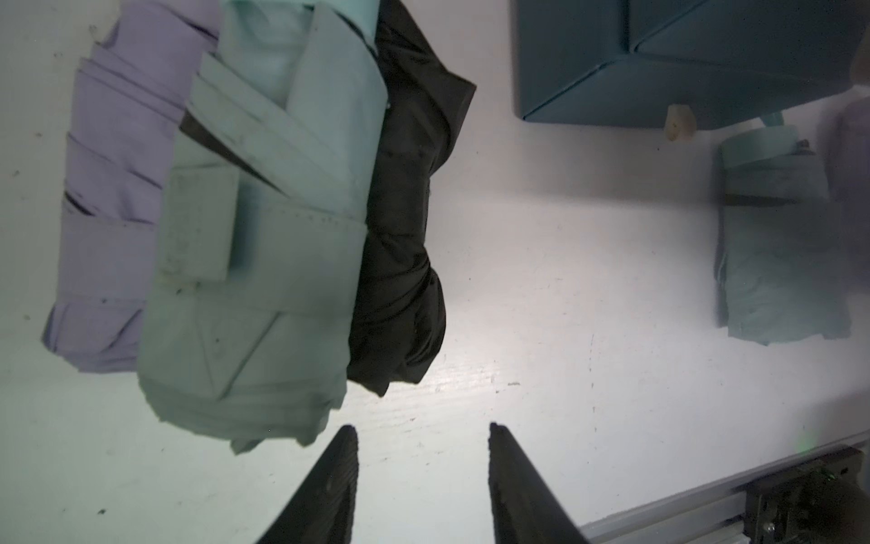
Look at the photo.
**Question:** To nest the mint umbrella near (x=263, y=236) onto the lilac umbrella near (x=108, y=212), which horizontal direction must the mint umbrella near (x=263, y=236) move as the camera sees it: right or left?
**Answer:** Left.

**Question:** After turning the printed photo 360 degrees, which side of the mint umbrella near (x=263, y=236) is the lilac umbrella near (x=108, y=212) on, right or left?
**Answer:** Left.

